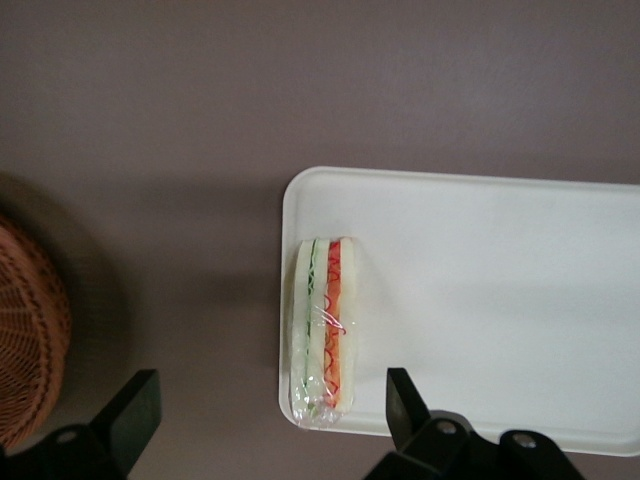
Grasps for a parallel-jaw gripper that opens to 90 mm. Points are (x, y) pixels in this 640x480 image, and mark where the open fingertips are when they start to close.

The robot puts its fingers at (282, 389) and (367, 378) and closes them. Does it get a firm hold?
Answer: Yes

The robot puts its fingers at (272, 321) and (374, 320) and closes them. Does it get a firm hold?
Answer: Yes

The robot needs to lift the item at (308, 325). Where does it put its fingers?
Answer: [[280, 327], [365, 330]]

